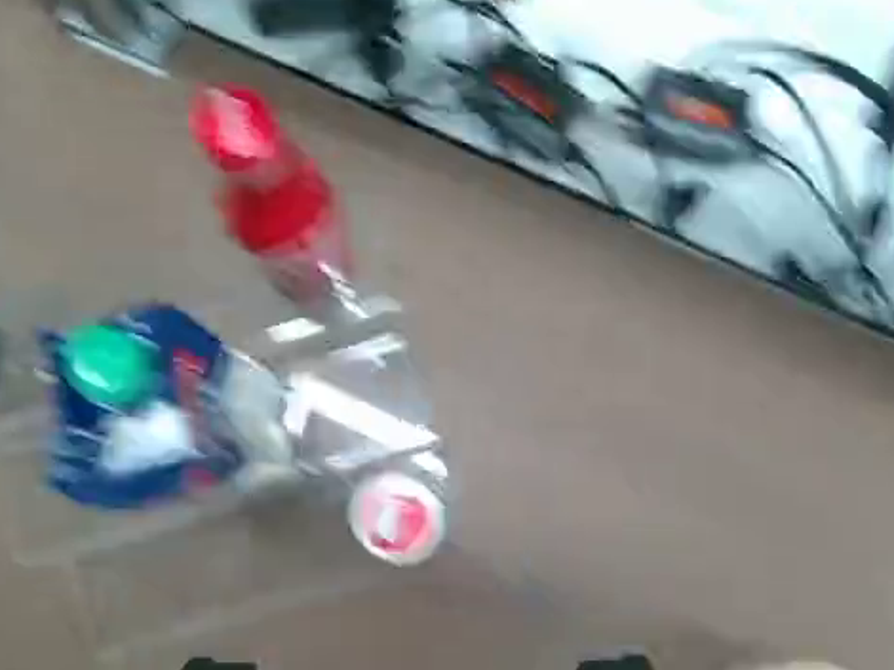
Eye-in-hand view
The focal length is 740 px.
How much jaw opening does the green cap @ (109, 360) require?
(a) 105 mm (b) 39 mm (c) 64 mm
b
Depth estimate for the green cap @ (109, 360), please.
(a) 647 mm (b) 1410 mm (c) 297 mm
c
